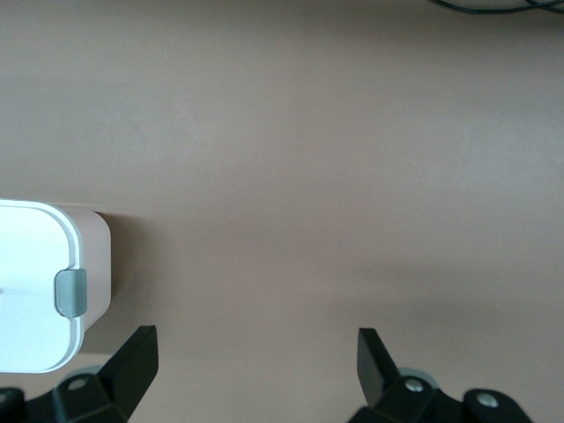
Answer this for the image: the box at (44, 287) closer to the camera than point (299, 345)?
yes
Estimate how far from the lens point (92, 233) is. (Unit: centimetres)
51.0 centimetres
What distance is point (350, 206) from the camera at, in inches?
23.2 inches
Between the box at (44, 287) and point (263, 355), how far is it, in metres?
0.361 metres
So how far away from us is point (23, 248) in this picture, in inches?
17.5 inches
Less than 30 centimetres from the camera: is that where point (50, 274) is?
no
